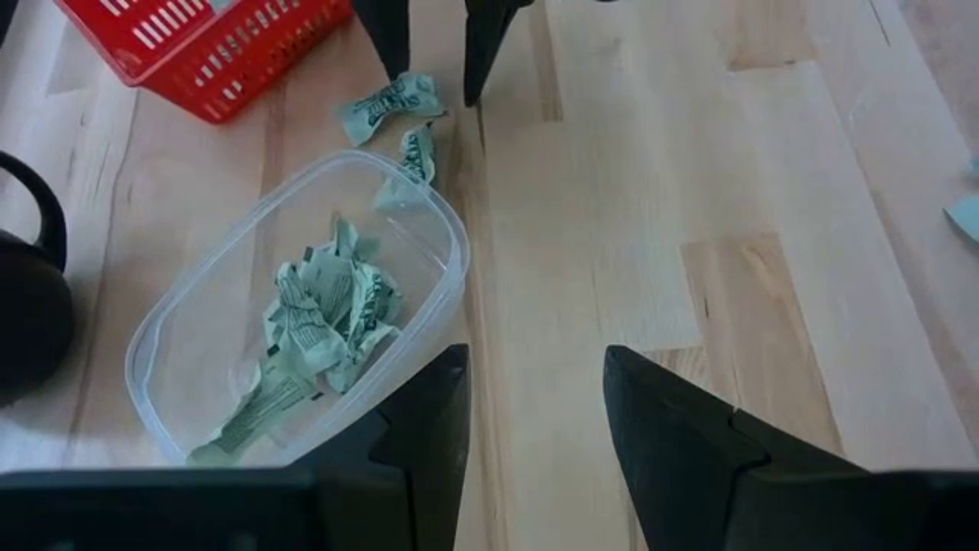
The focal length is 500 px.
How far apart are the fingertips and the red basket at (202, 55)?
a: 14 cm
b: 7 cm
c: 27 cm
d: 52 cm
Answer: c
